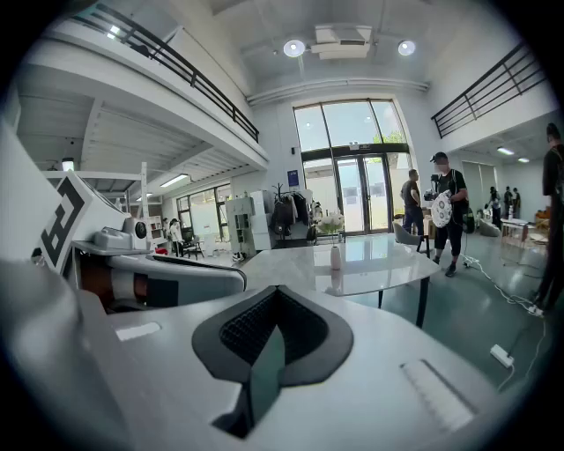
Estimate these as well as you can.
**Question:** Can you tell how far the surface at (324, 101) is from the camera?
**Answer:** The range from the camera to the surface at (324, 101) is 3301 mm.

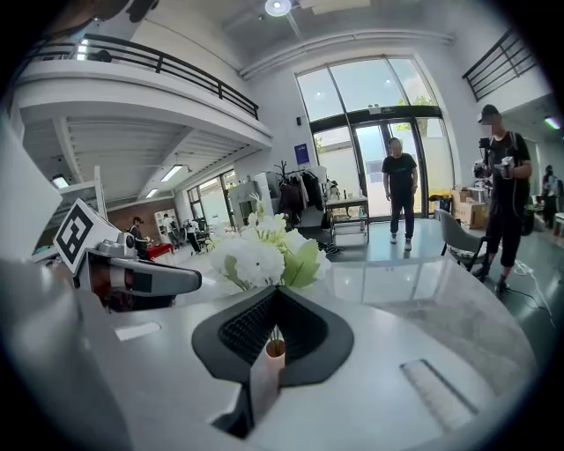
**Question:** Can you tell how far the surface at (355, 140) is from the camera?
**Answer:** The range from the camera to the surface at (355, 140) is 2562 mm.

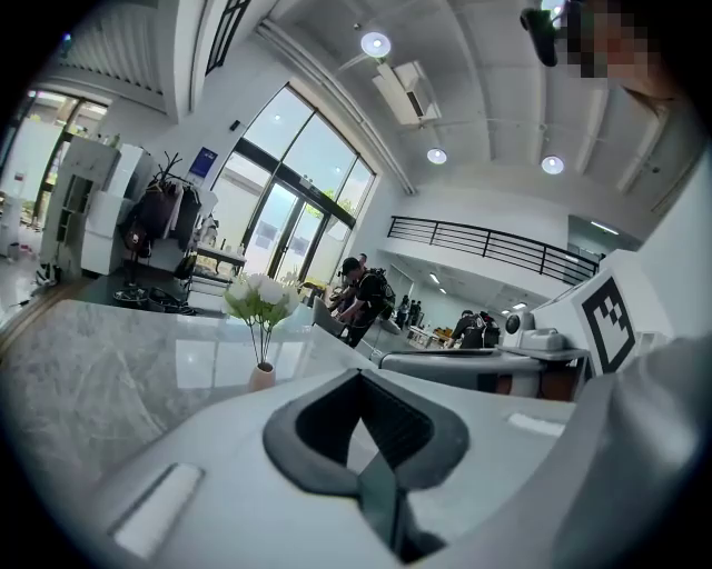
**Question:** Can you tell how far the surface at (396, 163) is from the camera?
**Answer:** The range from the camera to the surface at (396, 163) is 4144 mm.

